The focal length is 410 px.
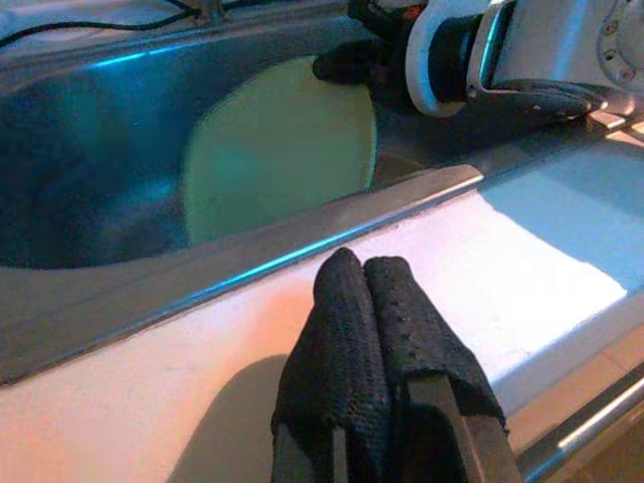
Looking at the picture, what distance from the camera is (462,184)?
0.189m

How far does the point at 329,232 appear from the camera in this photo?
16.1 centimetres

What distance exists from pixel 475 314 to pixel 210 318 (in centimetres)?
8.7

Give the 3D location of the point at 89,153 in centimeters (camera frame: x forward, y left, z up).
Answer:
(41.6, 24.3, 9.2)

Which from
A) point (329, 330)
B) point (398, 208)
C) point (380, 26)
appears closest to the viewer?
point (329, 330)

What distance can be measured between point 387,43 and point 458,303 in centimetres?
20.2

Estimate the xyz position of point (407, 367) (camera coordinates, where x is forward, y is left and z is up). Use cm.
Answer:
(6.0, -1.3, -1.9)

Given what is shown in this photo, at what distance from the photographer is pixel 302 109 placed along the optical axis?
324mm

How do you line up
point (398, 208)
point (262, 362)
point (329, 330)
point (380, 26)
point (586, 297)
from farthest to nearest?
point (380, 26)
point (398, 208)
point (586, 297)
point (262, 362)
point (329, 330)

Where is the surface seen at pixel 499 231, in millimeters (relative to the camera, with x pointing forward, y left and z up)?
(167, -74, 4)

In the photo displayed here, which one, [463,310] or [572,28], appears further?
[572,28]

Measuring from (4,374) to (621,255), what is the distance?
8.54 inches

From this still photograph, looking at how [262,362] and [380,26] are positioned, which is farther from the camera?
[380,26]

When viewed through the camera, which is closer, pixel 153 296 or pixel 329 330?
pixel 329 330

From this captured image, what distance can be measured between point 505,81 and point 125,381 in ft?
0.755

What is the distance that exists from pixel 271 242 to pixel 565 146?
0.556ft

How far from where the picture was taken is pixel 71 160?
1.310 ft

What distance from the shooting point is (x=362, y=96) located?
0.969ft

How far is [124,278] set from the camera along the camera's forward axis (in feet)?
0.493

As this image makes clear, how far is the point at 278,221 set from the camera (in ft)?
0.549

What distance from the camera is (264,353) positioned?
12.0cm

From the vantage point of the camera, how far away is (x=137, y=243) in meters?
0.444

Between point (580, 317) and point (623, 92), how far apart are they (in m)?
0.131
